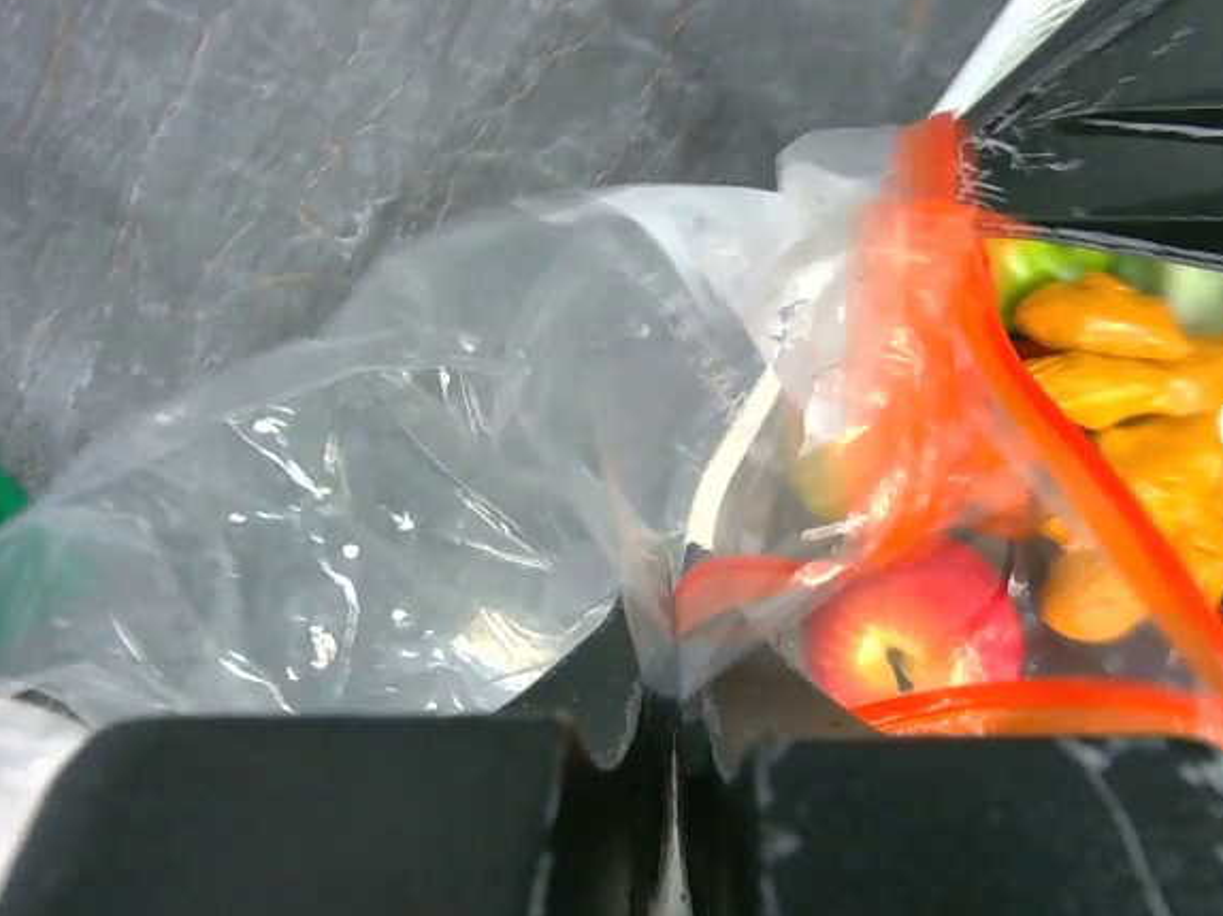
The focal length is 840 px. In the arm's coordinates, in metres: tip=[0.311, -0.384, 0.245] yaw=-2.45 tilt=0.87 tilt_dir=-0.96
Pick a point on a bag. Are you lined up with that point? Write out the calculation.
Bag: pixel (957, 565)
Going straight down, the gripper lands at: (638, 501)
Gap right in the image ≈ 0.113 m
Gap up in the image ≈ -0.021 m
Image right, in the arm's axes = (cos(yaw), sin(yaw)) = (cos(-2.45), sin(-2.45)) = (-0.770, -0.638)
Image up, in the arm's axes = (-sin(yaw), cos(yaw)) = (0.638, -0.770)
Move = gap right × image right + gap up × image up = 0.113 × (-0.770, -0.638) + (-0.021) × (0.638, -0.770) = (-0.100, -0.056) m
Goal = tip + move = (0.311, -0.384) + (-0.100, -0.056) = (0.211, -0.440) m
Distance to move = √((-0.100)² + (-0.056)²) = 0.115 m
Lined up (within 0.02 m)? 0.115 ≥ 0.02, so no
